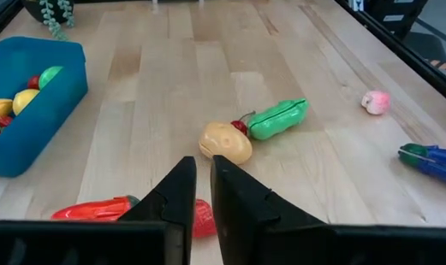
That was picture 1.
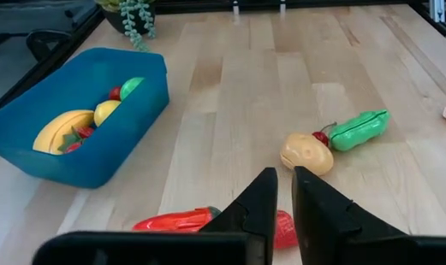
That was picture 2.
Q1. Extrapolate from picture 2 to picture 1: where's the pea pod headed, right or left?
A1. Left.

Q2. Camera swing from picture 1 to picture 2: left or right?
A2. Left.

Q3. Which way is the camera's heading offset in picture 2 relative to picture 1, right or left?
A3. Left.

